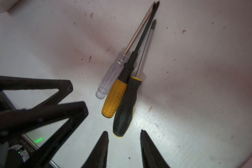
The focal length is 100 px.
teleop check: sideways distance from claw to the black handle at (124, 113) (m)?
0.004 m right
Guess how far the black handle at (124, 113) is from the lens.
a: 0.132 m b: 0.075 m
a
